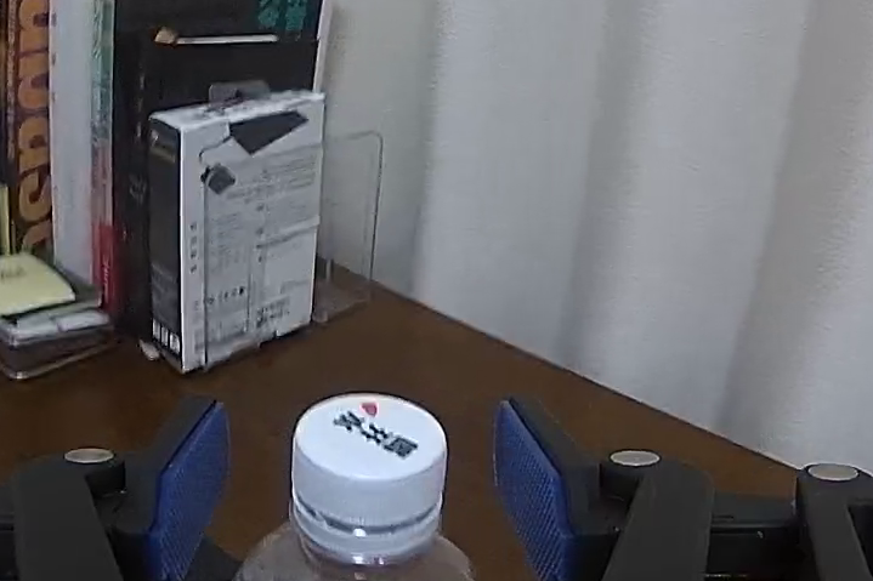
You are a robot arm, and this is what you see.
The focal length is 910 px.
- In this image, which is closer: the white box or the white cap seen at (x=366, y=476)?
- the white cap
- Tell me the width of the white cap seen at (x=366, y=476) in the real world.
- approx. 27 millimeters
